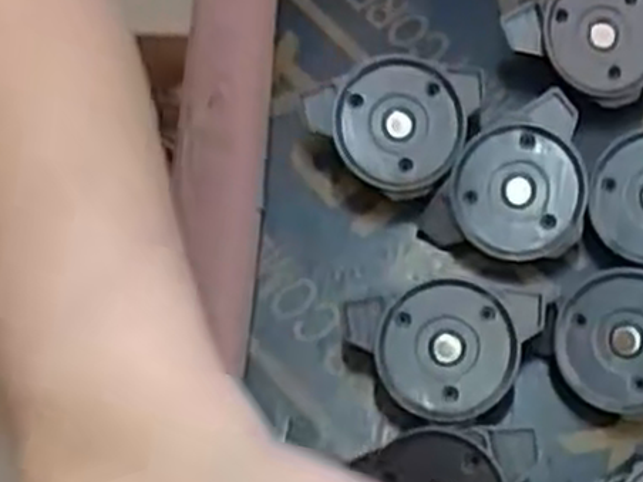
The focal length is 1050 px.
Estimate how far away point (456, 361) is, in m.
0.316
